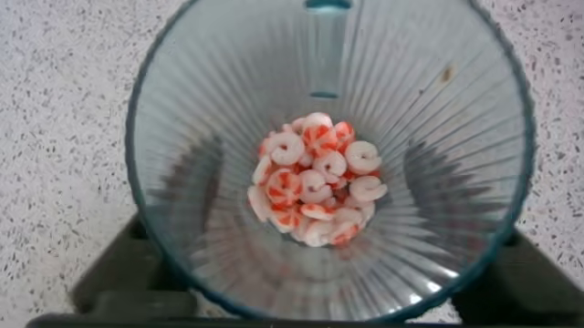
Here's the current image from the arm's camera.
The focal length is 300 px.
**Which is nearer in depth, pixel (573, 190) or pixel (94, 107)?**
Pixel (573, 190) is nearer the lens.

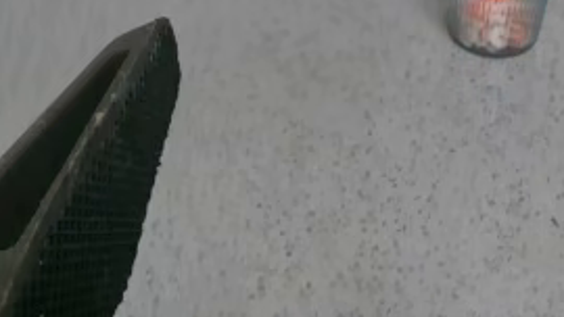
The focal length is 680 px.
**Which is nearer in depth, pixel (560, 174) or pixel (13, 299)?**
Pixel (13, 299) is nearer the lens.

